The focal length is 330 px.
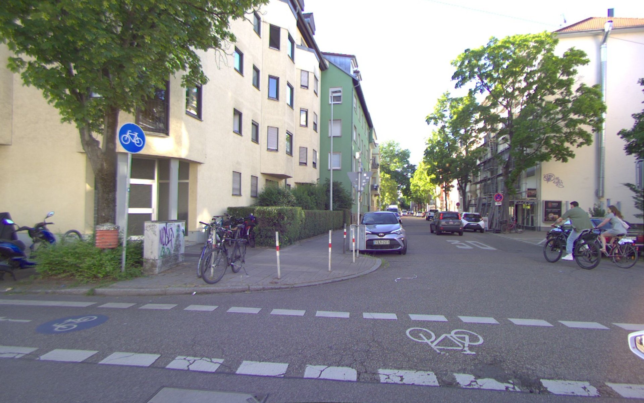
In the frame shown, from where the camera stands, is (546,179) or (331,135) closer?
(546,179)

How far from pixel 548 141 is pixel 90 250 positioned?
25.2 m

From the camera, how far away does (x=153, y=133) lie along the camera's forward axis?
10403 millimetres

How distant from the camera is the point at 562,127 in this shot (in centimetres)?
2513

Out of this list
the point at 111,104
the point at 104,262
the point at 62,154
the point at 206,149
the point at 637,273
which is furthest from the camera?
the point at 206,149

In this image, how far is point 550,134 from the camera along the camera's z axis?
22699 millimetres

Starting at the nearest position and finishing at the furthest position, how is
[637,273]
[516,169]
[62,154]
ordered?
[637,273], [62,154], [516,169]

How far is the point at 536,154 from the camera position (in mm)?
22283

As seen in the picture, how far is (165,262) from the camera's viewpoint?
7352 millimetres

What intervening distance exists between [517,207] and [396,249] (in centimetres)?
2324

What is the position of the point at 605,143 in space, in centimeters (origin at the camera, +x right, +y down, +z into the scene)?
(2084, -433, 2451)

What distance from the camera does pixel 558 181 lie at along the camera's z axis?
25.1 m

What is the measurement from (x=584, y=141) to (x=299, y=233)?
2085 centimetres

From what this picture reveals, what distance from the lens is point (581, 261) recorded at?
9197mm

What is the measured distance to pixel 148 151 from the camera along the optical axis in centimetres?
1030

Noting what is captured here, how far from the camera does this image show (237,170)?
15330mm

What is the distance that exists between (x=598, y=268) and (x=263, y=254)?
363 inches

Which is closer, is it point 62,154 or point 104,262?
point 104,262

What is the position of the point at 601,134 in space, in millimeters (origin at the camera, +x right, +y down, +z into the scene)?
(20648, -4930, 24599)

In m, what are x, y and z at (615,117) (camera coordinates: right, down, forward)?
(21.49, -6.16, 24.38)

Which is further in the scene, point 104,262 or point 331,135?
point 331,135

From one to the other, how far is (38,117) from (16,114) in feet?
2.60

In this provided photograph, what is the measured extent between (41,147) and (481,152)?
4341 centimetres
